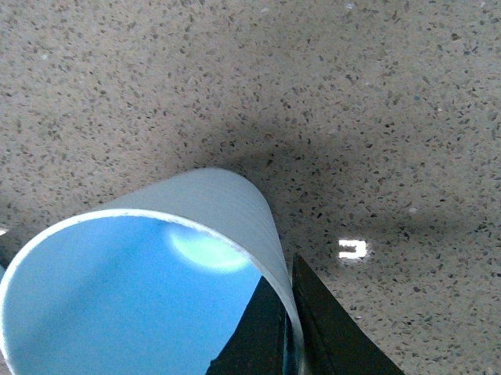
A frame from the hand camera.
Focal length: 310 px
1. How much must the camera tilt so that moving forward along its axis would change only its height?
~9 degrees
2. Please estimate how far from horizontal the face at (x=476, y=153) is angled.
~0 degrees
